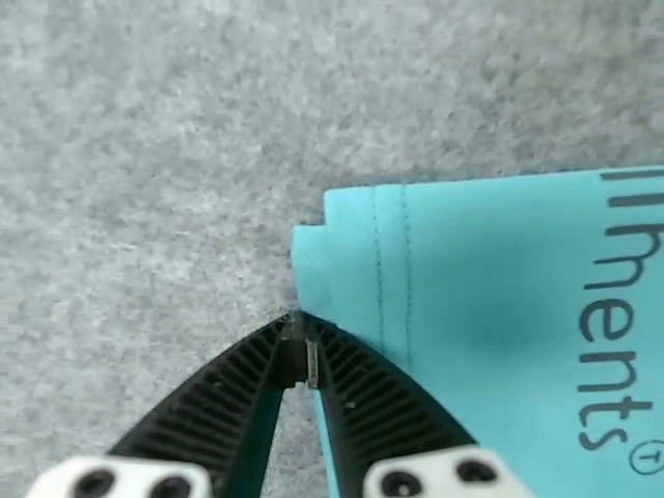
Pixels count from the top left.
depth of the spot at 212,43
The camera is 99 millimeters from the spot at 212,43.
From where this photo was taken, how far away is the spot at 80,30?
99 millimeters from the camera.
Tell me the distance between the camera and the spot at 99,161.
109 millimeters from the camera.
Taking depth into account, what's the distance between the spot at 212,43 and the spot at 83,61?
roughly 28 millimeters
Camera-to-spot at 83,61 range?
It's about 101 millimeters away.
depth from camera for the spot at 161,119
About 105 millimeters from the camera.
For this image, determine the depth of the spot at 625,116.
Depth: 99 millimeters.
